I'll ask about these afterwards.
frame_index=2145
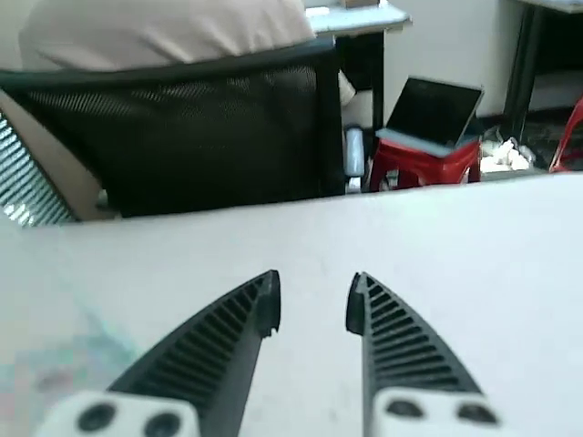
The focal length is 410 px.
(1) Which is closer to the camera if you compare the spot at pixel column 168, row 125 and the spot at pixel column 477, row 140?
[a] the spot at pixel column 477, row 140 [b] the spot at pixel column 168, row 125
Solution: [b] the spot at pixel column 168, row 125
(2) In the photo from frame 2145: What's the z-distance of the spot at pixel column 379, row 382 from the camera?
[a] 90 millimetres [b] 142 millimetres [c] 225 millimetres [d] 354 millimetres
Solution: [a] 90 millimetres
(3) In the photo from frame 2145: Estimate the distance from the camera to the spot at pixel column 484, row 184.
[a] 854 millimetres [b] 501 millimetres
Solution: [b] 501 millimetres
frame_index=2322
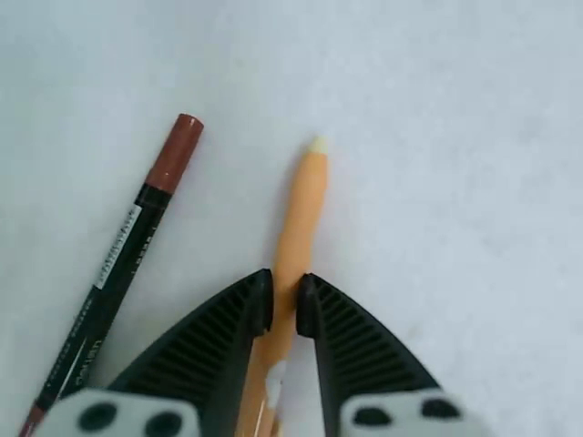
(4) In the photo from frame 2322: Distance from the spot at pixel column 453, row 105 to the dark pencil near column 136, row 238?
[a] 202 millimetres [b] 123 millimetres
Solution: [b] 123 millimetres
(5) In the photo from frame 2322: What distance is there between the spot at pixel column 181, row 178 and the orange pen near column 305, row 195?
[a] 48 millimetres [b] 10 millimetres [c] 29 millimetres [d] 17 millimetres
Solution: [a] 48 millimetres
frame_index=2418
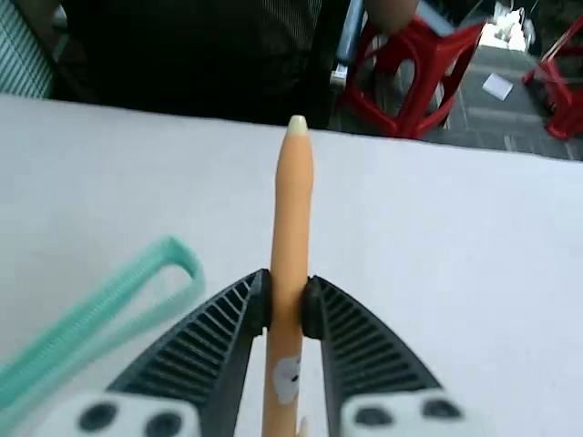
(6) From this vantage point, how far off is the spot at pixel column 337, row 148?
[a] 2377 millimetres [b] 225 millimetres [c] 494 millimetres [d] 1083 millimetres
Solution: [c] 494 millimetres
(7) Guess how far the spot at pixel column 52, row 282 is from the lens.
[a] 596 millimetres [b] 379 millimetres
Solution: [b] 379 millimetres
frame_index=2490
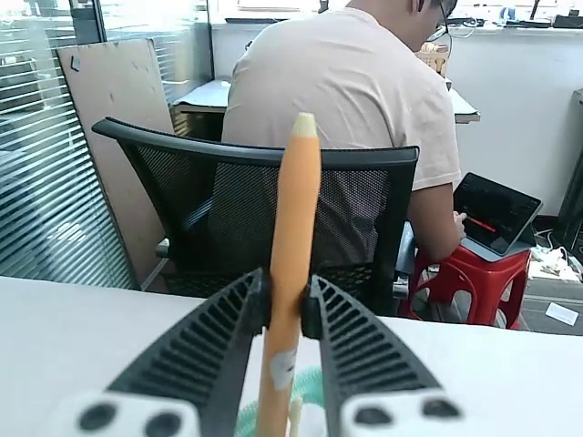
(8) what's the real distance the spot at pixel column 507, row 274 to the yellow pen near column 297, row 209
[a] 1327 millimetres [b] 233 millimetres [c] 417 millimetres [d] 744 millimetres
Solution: [a] 1327 millimetres
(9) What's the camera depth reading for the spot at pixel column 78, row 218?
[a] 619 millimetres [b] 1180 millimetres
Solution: [b] 1180 millimetres
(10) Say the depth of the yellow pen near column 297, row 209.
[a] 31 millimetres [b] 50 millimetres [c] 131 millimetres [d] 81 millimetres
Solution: [c] 131 millimetres
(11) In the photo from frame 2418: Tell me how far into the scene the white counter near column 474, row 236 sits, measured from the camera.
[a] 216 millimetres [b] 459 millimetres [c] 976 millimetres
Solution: [b] 459 millimetres
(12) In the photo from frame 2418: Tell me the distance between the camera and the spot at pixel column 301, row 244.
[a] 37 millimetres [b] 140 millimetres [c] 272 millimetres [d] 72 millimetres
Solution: [b] 140 millimetres
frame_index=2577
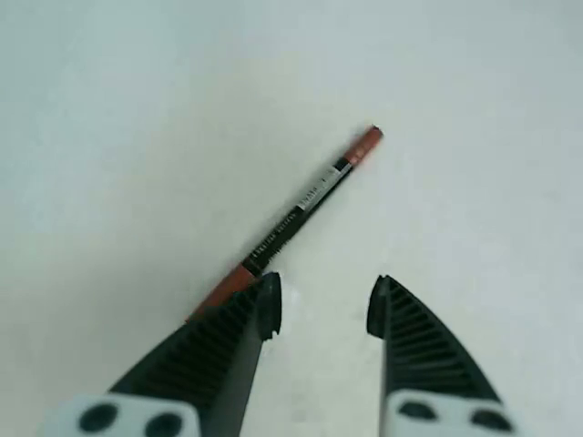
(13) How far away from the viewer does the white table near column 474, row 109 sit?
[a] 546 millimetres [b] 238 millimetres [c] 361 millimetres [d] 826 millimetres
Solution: [b] 238 millimetres
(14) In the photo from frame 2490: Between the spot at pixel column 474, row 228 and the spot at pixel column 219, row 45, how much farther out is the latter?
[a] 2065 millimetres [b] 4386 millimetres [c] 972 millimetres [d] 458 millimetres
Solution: [c] 972 millimetres
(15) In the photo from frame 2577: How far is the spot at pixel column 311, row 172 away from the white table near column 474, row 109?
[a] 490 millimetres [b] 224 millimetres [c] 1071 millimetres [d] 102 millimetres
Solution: [d] 102 millimetres
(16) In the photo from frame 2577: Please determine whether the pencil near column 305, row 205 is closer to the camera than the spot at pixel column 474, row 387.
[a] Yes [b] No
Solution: [b] No
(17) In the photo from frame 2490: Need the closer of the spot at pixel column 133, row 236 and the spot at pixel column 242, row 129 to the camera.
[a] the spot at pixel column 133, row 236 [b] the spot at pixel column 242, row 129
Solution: [b] the spot at pixel column 242, row 129
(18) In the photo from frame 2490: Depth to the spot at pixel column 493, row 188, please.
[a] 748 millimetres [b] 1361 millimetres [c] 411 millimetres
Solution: [b] 1361 millimetres
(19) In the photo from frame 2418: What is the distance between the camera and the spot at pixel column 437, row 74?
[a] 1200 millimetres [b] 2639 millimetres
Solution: [a] 1200 millimetres
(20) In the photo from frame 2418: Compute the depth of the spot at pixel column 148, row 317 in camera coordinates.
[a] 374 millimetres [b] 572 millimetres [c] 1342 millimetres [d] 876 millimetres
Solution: [a] 374 millimetres
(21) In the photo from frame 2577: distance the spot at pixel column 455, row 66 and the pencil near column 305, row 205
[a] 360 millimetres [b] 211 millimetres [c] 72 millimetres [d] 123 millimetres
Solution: [d] 123 millimetres
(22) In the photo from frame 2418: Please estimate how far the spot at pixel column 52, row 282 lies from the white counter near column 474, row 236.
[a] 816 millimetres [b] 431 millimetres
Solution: [b] 431 millimetres
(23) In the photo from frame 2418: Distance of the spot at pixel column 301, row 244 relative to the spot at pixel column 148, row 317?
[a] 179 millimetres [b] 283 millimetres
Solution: [b] 283 millimetres
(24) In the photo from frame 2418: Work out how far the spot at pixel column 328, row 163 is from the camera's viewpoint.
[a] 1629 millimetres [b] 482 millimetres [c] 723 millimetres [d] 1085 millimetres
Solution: [b] 482 millimetres
